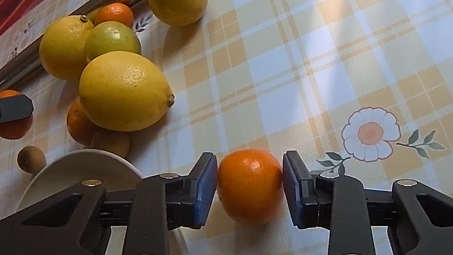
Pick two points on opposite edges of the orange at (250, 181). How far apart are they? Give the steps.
Real span ~ 3.0 cm
Edges: (250, 148), (250, 223)
Span in the image = 223 - 148 = 75 px
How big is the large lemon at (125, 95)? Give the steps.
Real span ~ 5.5 cm
Edges: (104, 53), (142, 129)
Span in the image = sqrt((142 - 104)**2 + (129 - 53)**2) = 85 px
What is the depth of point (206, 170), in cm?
12.0
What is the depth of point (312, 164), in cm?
18.3
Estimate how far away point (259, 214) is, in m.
0.131
